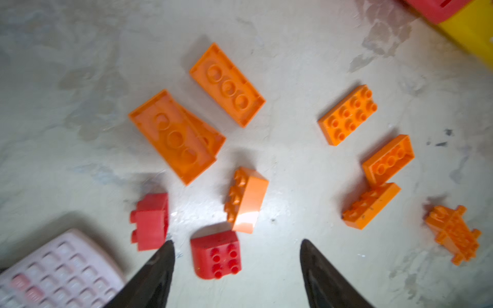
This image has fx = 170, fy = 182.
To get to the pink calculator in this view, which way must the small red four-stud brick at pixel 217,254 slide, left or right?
Left.
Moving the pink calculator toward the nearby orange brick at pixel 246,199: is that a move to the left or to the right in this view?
Right.
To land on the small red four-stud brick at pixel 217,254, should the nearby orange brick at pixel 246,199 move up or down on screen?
Down.
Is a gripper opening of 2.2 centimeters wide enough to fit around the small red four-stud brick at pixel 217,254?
No.
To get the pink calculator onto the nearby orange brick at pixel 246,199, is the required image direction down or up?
Up.
